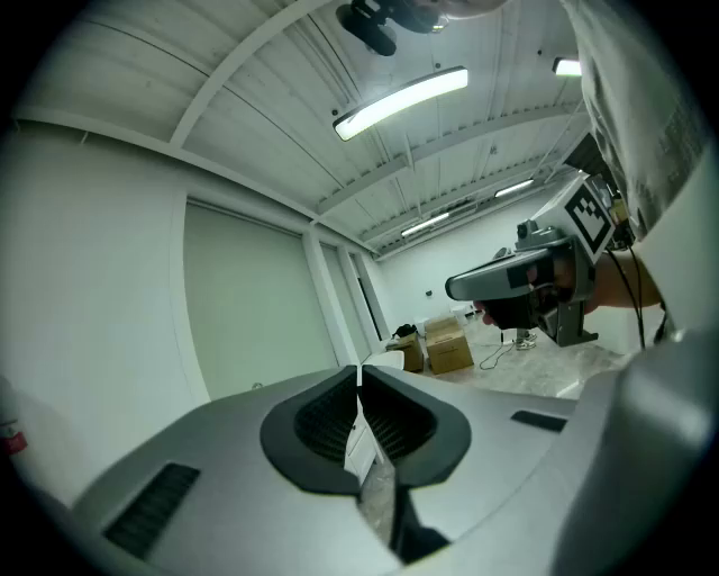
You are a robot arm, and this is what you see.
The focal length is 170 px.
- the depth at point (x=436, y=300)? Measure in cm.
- 483 centimetres.
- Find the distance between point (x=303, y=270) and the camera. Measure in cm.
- 222 centimetres.
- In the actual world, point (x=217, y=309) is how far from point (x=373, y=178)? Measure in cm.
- 224 centimetres.
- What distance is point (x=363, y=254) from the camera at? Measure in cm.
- 433 centimetres.
